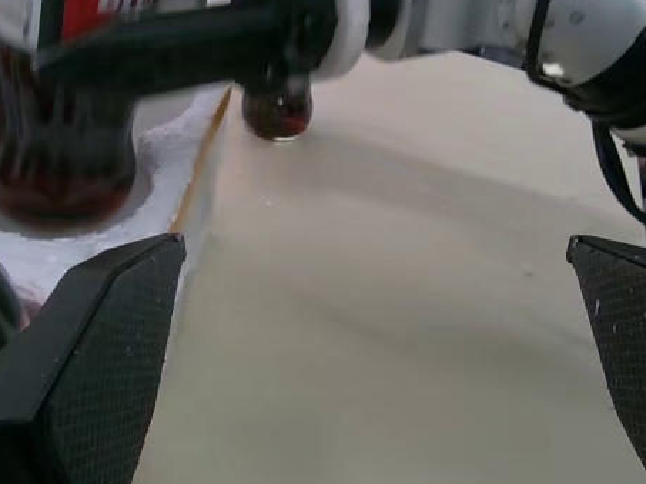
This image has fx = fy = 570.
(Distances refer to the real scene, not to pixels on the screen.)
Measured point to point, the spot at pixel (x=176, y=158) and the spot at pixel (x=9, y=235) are 73 millimeters apart.
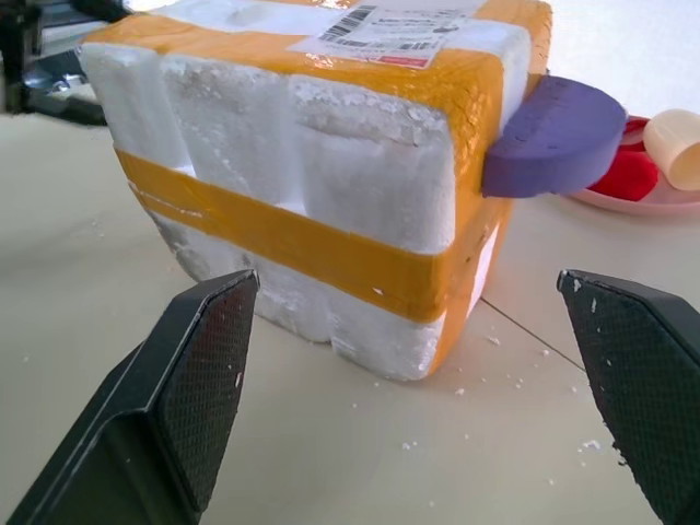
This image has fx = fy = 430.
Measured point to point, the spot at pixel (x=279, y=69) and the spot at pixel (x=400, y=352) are 174 millimeters apart.
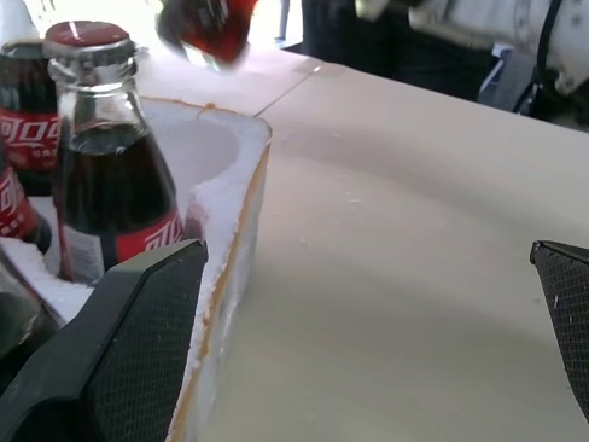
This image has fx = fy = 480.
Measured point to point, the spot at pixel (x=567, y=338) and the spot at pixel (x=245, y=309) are 240 millimeters apart.
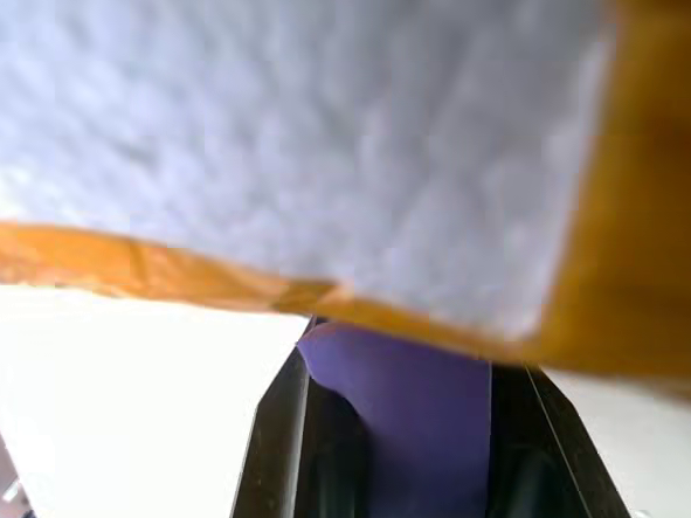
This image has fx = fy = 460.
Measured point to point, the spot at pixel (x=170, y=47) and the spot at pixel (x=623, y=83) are 48 millimeters apart.
